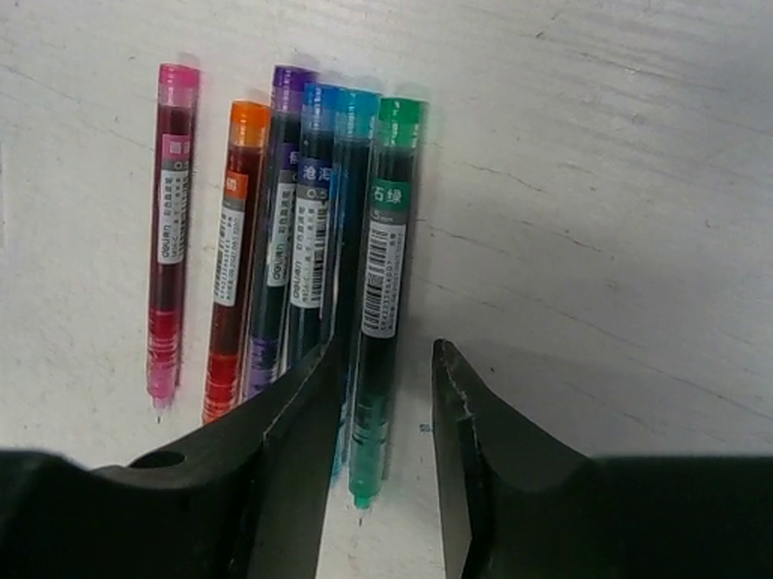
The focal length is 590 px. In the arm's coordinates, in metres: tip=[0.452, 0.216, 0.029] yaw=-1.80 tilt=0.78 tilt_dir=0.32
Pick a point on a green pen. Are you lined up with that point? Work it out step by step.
Green pen: pixel (381, 265)
Where the gripper would land if it went straight down: (392, 348)
Gap right in the picture: about -0.002 m
Gap up in the picture: about 0.022 m
Picture right, in the arm's axes = (cos(yaw), sin(yaw)) = (cos(-1.80), sin(-1.80)) = (-0.227, -0.974)
Picture up, in the arm's axes = (-sin(yaw), cos(yaw)) = (0.974, -0.227)
Move = gap right * picture right + gap up * picture up = -0.002 * (-0.227, -0.974) + 0.022 * (0.974, -0.227) = (0.022, -0.003) m
Goal = tip + move = (0.452, 0.216) + (0.022, -0.003) = (0.474, 0.213) m
Length of the move = sqrt(0.022^2 + (-0.003)^2) = 0.022 m
Lined up (within 0.02 m)? 0.022 >= 0.02, so no
